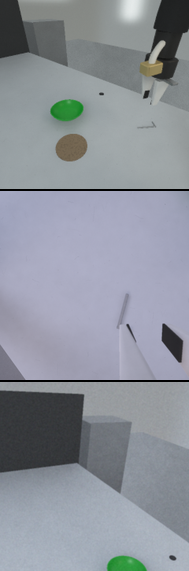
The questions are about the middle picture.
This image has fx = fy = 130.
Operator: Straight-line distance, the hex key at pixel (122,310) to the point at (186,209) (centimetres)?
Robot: 19.3cm.
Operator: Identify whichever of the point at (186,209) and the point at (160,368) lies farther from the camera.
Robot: The point at (160,368).
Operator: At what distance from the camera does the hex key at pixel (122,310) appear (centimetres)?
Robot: 21.7cm.
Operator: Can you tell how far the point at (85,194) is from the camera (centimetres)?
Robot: 20.4cm.
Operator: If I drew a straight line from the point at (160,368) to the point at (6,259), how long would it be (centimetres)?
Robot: 34.0cm.
